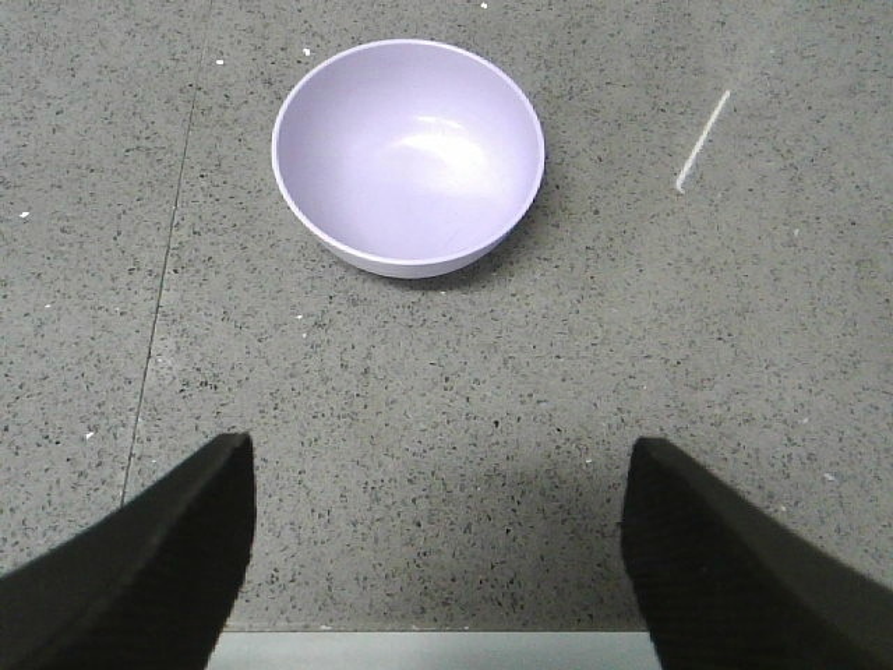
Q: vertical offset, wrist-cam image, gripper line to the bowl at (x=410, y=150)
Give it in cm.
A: up by 1.5
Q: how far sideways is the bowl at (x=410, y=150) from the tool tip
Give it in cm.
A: left by 1.8
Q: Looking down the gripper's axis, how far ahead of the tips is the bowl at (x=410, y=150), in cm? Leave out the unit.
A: 29.6
